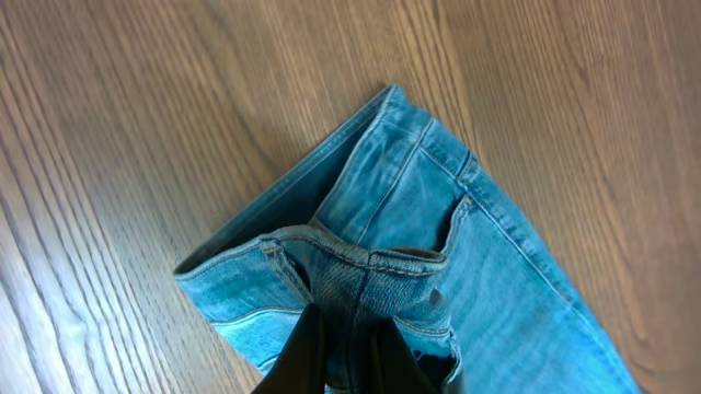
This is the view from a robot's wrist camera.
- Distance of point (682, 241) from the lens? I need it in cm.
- Maybe 35.5 cm.
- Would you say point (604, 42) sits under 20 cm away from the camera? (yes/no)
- no
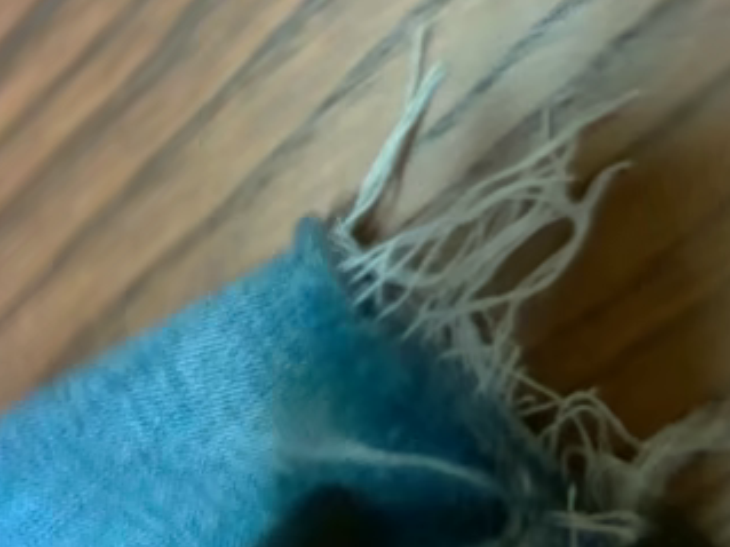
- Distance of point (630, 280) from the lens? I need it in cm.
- Maybe 8.9 cm.
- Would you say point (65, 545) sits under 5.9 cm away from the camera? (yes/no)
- no
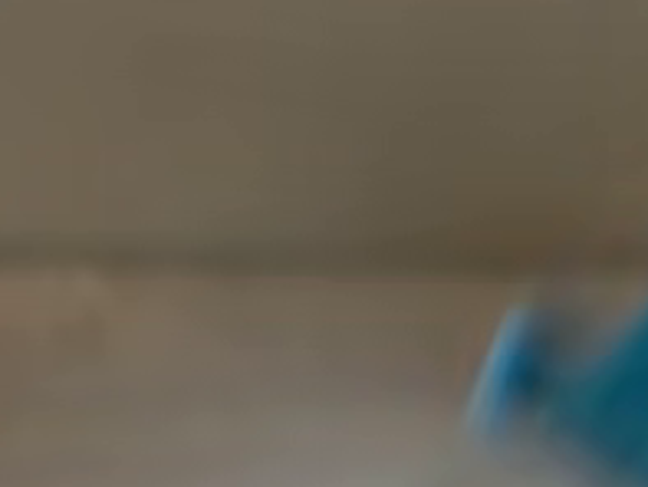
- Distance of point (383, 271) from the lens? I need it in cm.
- Maybe 84.4 cm.
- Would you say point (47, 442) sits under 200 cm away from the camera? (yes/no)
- yes
